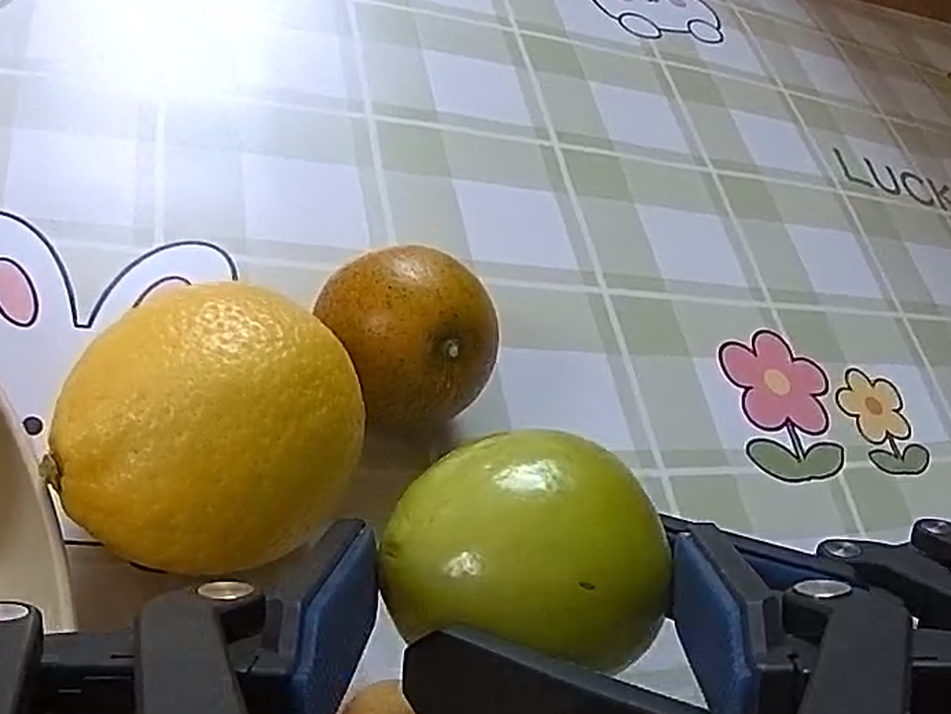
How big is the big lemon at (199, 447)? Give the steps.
Real size ~ 5.7 cm
Edge pixels: (141, 564), (276, 293)
Size in pixels = sqrt((276 - 141)**2 + (564 - 293)**2) = 303 px
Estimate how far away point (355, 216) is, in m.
0.28
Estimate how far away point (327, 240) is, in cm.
27.3
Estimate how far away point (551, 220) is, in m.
0.32
